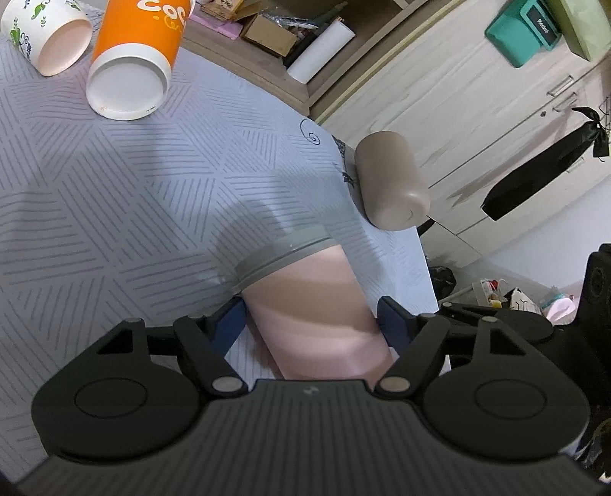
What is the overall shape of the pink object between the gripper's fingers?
Tapered cylinder
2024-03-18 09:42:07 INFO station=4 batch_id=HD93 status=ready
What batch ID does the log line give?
HD93
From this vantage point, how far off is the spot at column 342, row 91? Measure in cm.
54.1 cm
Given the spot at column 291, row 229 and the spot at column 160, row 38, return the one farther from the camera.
The spot at column 291, row 229
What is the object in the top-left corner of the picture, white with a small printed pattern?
Cup
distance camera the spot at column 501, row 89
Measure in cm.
48.3 cm
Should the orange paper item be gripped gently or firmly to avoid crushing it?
Gently
